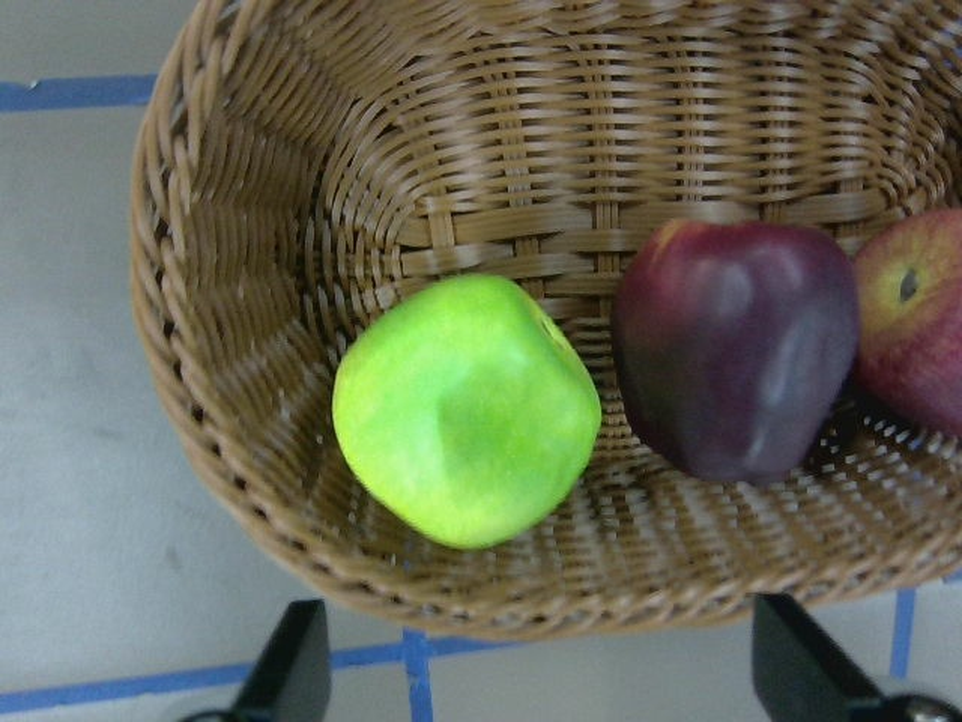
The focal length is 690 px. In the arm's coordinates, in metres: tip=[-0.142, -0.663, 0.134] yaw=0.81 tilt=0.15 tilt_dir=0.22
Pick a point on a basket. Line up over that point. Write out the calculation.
Basket: pixel (341, 154)
Where the gripper would land: (503, 526)
Offset right in the picture ~ -0.047 m
Offset up in the picture ~ 0.116 m
Picture right, in the arm's axes = (cos(yaw), sin(yaw)) = (cos(0.81), sin(0.81)) = (0.689, 0.724)
Picture up, in the arm's axes = (-sin(yaw), cos(yaw)) = (-0.724, 0.689)
Move = offset right * picture right + offset up * picture up = -0.047 * (0.689, 0.724) + 0.116 * (-0.724, 0.689) = (-0.116, 0.046) m
Target = tip + move = (-0.142, -0.663) + (-0.116, 0.046) = (-0.258, -0.617) m
Length of the move = sqrt((-0.116)**2 + 0.046**2) = 0.125 m
Already lined up (within 0.02 m)? 0.125 >= 0.02, so no
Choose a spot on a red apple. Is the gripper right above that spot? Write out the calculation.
Red apple: pixel (910, 266)
Where the gripper would land: (503, 526)
Offset right in the picture ~ 0.146 m
Offset up in the picture ~ 0.074 m
Picture right, in the arm's axes = (cos(yaw), sin(yaw)) = (cos(0.81), sin(0.81)) = (0.689, 0.724)
Picture up, in the arm's axes = (-sin(yaw), cos(yaw)) = (-0.724, 0.689)
Move = offset right * picture right + offset up * picture up = 0.146 * (0.689, 0.724) + 0.074 * (-0.724, 0.689) = (0.047, 0.157) m
Target = tip + move = (-0.142, -0.663) + (0.047, 0.157) = (-0.095, -0.506) m
Length of the move = sqrt(0.047**2 + 0.157**2) = 0.164 m
Lined up (within 0.02 m)? 0.164 >= 0.02, so no
